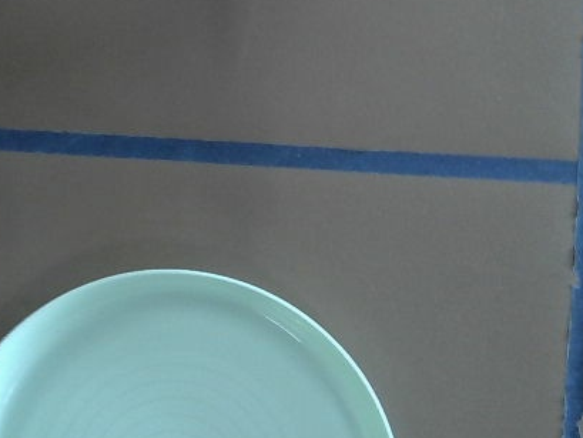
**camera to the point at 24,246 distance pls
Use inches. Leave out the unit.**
11.0

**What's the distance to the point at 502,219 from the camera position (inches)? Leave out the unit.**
11.2

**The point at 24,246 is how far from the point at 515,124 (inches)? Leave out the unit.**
8.4

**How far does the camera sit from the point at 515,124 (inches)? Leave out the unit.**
11.2

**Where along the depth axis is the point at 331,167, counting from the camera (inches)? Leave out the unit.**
11.1

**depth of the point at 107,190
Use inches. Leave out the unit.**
11.0

